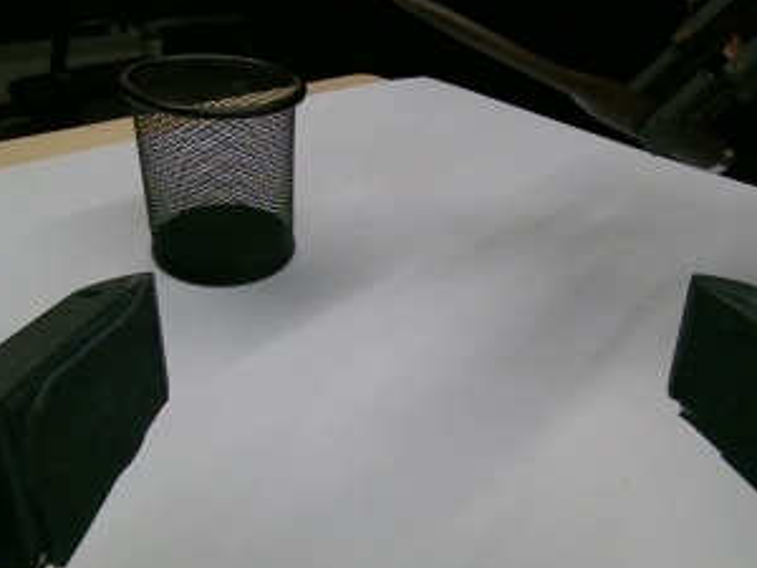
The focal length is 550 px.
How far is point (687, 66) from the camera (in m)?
0.274
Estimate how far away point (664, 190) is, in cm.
47.5
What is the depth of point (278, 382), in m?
0.249
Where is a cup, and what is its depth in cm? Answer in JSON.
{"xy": [215, 241], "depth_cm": 28.4}
